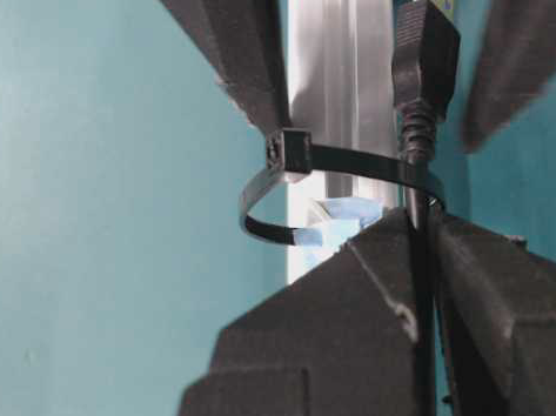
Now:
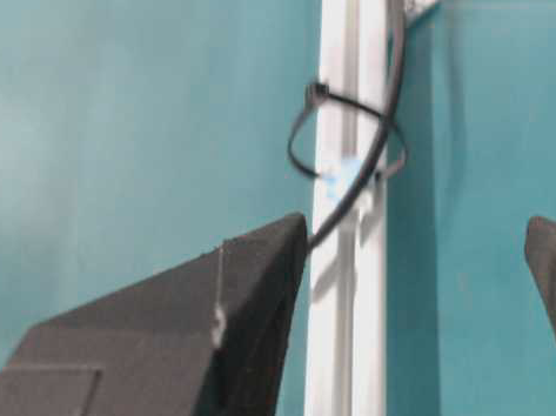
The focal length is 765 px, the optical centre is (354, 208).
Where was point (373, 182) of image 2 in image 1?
hidden
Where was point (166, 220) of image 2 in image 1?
[79, 277]
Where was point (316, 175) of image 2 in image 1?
[289, 239]
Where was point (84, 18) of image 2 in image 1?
out of view
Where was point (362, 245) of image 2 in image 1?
hidden
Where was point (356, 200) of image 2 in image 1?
hidden
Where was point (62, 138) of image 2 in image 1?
out of view
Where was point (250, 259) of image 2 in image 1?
on the gripper
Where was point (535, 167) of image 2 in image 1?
out of view
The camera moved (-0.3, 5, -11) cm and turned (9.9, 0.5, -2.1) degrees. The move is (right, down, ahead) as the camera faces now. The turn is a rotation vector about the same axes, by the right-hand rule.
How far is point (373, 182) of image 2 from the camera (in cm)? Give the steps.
In image 1: hidden, so can't triangulate
Estimated depth ≈ 29.7 cm
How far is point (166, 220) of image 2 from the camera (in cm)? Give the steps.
In image 1: (79, 277)
Lens distortion: small
With the camera's turn undone = (79, 277) rotated by (-9.9, -0.5, 2.1) degrees = (58, 403)
Shift in y = 403 − 220 = 183 px
Pixels from centre = 403 − 208 = 195 px
Depth = (focal length × move down − pixels from centre × move ahead) ÷ shift = (765 × 5 − 195 × (-11)) ÷ 183 = (3825 − (-2145)) ÷ 183 = 5970 ÷ 183 = 32.6 cm
